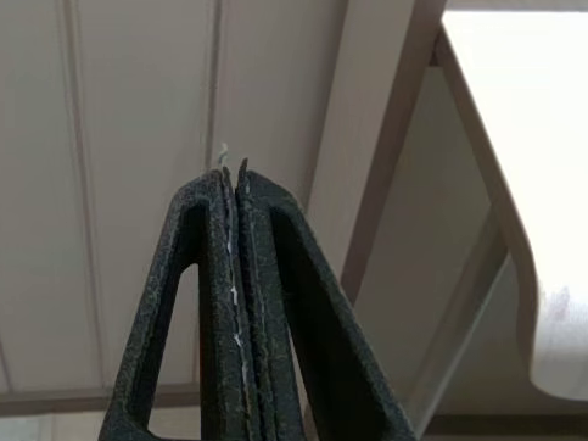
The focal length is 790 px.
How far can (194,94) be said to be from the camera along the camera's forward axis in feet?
2.383

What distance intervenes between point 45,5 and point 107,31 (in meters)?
0.057

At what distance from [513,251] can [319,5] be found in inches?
14.48

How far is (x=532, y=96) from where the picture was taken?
413 mm

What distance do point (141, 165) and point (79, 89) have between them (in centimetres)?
11.3

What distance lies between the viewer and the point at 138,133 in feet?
2.468

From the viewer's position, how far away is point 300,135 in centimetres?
77.9

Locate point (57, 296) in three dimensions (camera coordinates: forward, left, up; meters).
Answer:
(0.937, 0.291, -0.094)

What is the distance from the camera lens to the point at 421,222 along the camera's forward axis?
0.827m

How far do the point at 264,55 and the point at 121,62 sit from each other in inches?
5.00

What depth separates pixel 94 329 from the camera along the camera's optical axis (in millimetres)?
1000

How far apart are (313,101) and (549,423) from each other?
0.681 m

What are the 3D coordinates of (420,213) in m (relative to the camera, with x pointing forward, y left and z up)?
(0.816, -0.121, 0.006)

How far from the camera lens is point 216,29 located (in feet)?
2.208

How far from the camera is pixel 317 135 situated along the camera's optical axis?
78.1 cm

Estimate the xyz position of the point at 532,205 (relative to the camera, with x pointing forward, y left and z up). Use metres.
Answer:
(0.364, -0.101, 0.006)

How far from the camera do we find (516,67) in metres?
0.429
